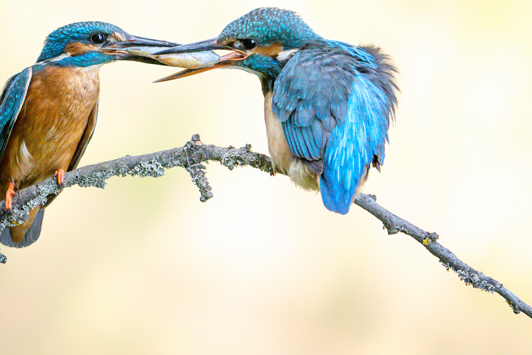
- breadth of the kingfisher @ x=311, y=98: 7.2 cm
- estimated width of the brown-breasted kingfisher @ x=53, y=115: 5.6 cm
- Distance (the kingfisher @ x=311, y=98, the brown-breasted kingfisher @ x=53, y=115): 14.5 cm
